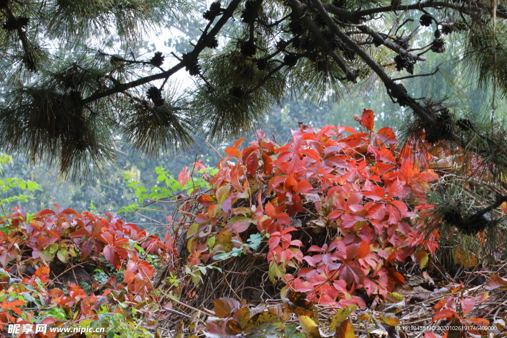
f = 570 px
the pine cone at pixel column 441, row 127 measured length: 5.5 cm.
